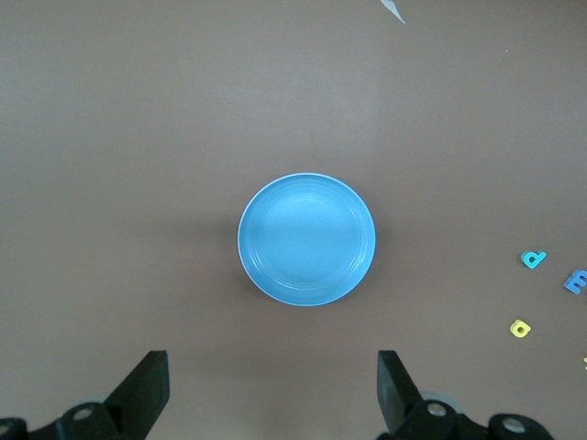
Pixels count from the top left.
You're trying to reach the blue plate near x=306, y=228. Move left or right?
Right.
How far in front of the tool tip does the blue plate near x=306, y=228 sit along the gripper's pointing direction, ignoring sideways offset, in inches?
Approximately 14.4 inches.
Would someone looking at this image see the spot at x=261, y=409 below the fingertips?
Yes.
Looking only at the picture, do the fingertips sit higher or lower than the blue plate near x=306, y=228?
Lower.
